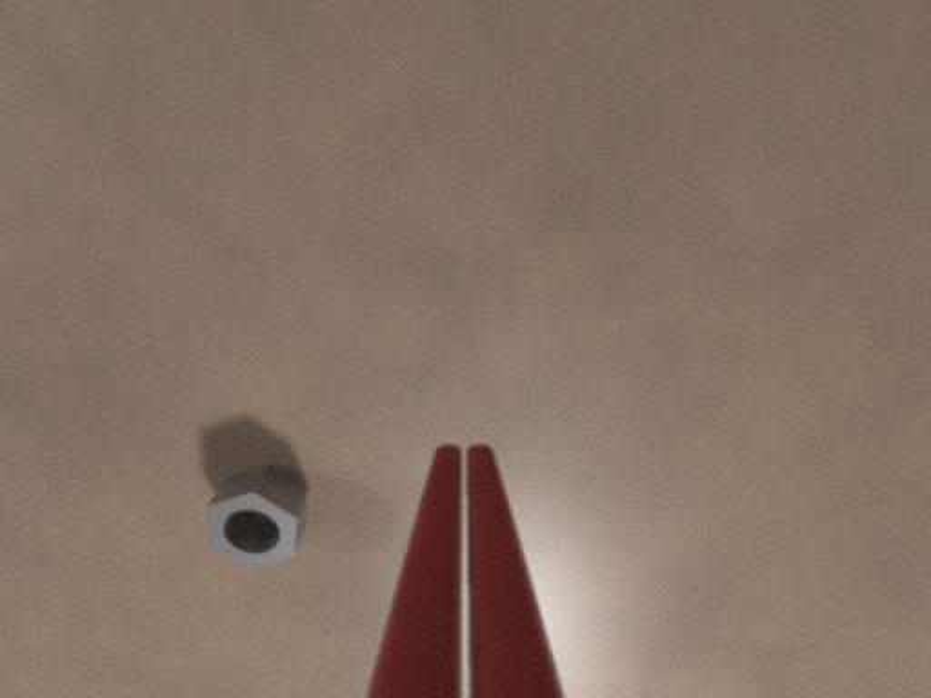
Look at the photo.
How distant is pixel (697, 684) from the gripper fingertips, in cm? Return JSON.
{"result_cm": 23.5}

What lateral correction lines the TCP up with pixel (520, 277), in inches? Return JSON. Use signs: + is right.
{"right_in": 0.7}

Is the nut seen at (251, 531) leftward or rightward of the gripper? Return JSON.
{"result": "left"}

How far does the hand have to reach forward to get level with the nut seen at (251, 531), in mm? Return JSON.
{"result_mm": 79}

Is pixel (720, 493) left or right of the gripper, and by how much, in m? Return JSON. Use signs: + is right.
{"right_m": 0.102}

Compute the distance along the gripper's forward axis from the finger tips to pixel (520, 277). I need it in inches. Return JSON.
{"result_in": 3.4}

